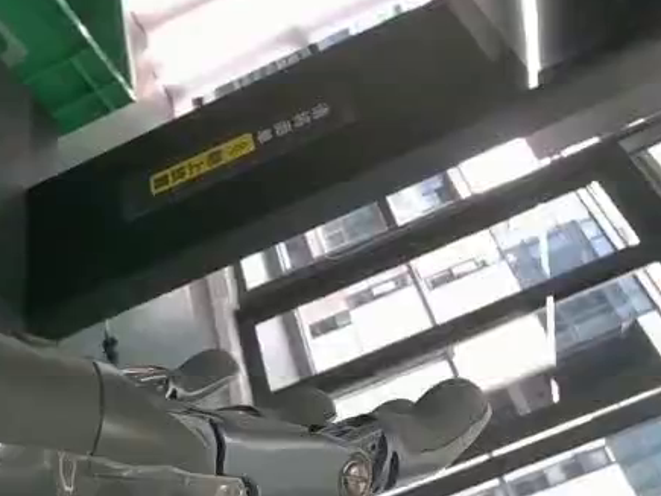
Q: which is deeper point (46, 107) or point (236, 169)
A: point (46, 107)
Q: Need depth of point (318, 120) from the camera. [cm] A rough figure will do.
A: approx. 51 centimeters
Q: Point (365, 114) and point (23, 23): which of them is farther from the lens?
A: point (23, 23)
